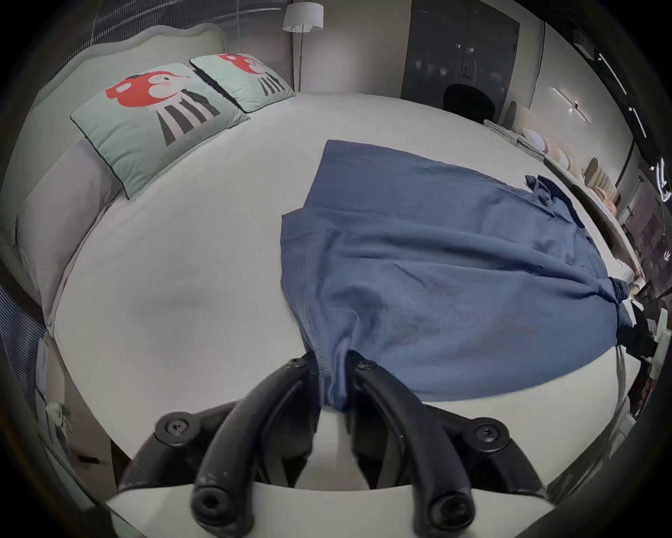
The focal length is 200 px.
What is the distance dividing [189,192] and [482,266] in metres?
0.385

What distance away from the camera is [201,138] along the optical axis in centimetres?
33.2

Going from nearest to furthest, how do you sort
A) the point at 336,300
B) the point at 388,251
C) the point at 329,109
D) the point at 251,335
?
the point at 251,335
the point at 336,300
the point at 388,251
the point at 329,109

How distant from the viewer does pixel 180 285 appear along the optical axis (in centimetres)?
13.8

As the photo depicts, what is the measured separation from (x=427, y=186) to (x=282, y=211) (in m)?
0.210

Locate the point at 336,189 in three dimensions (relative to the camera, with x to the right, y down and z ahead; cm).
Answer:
(0.0, -9.8, 23.3)

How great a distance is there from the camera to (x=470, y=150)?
357mm

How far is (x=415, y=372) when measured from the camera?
127mm

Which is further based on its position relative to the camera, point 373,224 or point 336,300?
point 373,224

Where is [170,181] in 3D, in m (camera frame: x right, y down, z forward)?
(-0.293, -0.154, 0.249)

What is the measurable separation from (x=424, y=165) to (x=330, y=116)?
305 mm

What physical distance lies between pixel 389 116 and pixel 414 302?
1.901 feet

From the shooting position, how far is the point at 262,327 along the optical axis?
12.4cm

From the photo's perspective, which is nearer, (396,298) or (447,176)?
(396,298)

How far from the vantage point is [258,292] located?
138 millimetres

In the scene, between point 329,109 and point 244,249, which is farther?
point 329,109

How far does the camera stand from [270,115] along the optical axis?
0.474m

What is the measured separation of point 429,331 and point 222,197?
261mm

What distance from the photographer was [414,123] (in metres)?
0.439

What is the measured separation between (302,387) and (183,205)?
259mm

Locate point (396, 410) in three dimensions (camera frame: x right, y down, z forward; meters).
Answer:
(0.024, 0.057, 0.064)

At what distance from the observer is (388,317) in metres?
0.143

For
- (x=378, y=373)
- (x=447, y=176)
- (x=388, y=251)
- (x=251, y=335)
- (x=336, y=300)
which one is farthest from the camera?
(x=447, y=176)
